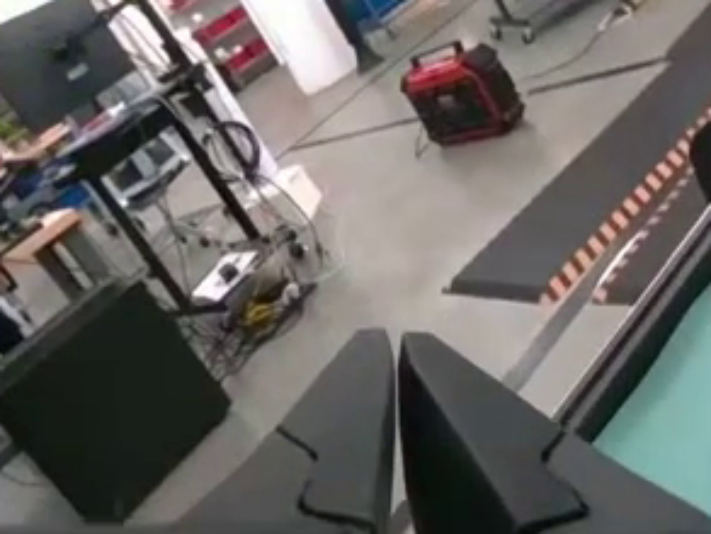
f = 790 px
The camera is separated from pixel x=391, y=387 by 0.09 m.
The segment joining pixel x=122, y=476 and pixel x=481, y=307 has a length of 1.25 m.
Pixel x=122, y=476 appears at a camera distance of 2.49 m.
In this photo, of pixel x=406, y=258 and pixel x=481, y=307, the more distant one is pixel x=406, y=258.
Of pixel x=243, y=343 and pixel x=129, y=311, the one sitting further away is pixel x=243, y=343.
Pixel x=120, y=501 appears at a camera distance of 2.49 m.
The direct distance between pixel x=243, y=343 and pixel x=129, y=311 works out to 0.56 m.
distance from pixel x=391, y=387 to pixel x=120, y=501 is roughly 2.62 m
